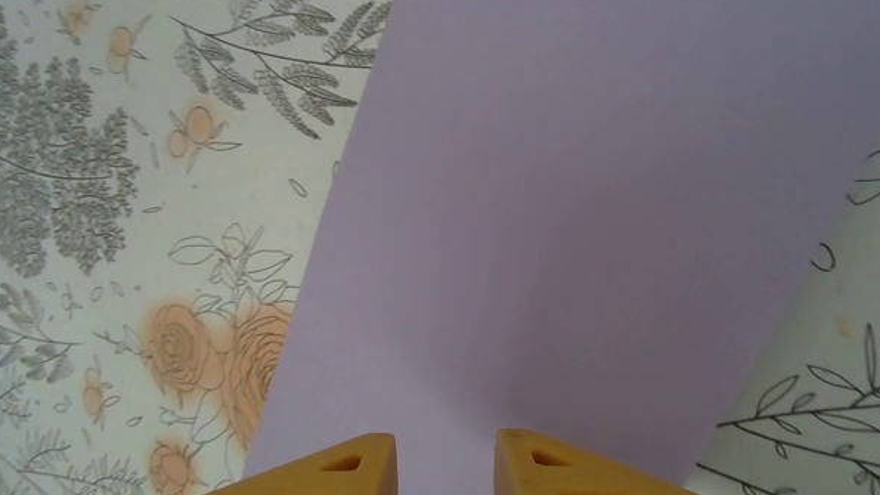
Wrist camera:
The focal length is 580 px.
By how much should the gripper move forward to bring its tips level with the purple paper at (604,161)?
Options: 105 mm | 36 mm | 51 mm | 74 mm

36 mm

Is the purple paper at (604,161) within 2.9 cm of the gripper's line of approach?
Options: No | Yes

No

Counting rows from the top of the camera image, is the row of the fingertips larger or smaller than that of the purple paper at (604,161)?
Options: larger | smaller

larger

